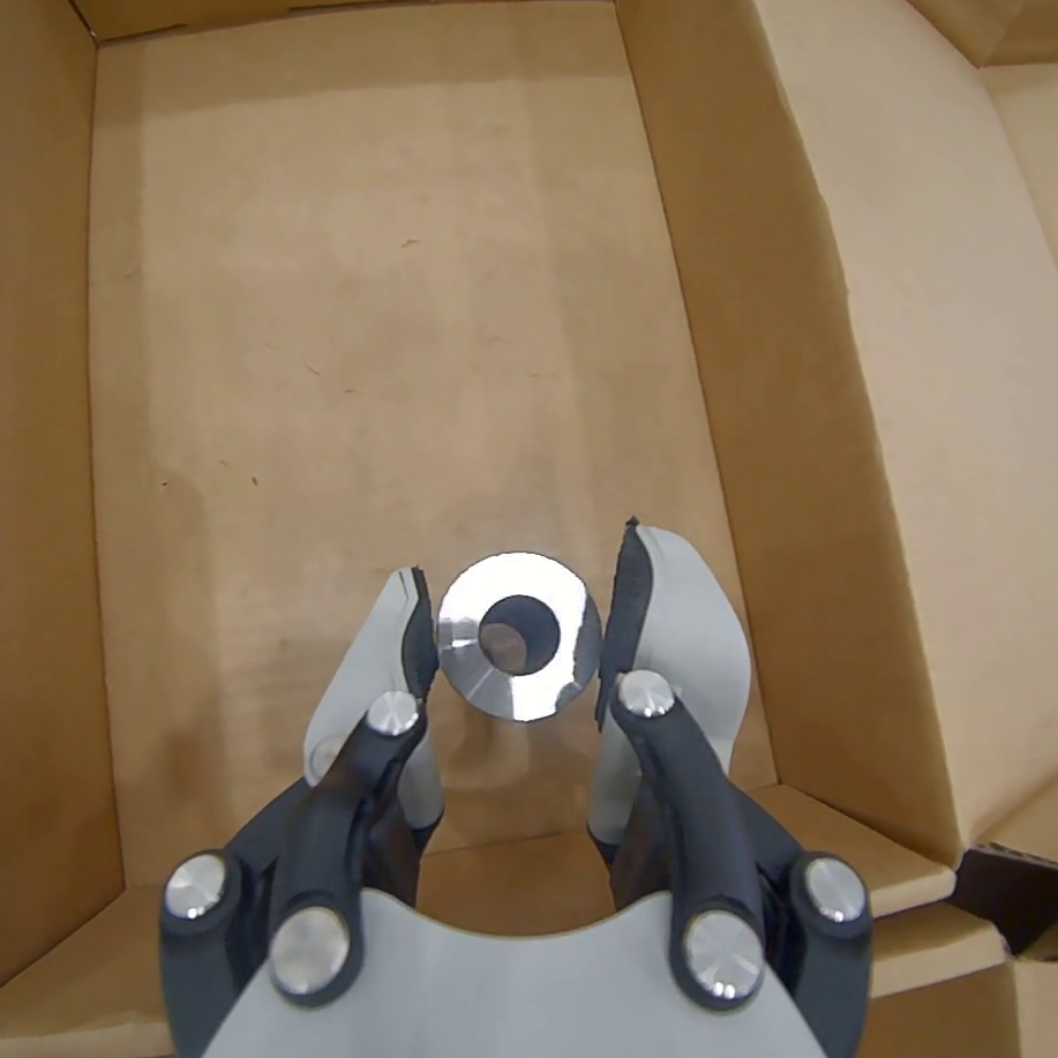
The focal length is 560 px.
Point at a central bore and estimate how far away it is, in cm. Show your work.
Position in the image: (517, 630)
Opposite edges: (491, 606), (547, 663)
Span in the image = √((547 - 491)² + (663 - 606)²) = 80 px
Real span ≈ 1.7 cm
Distance = focal length · real span / span in the image = 560 · 1.7 / 80 = 11.9 cm
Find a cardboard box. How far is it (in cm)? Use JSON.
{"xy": [261, 316], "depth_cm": 18.2}
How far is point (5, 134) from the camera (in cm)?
14.2
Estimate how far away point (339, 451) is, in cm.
17.9
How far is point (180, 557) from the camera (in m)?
0.17
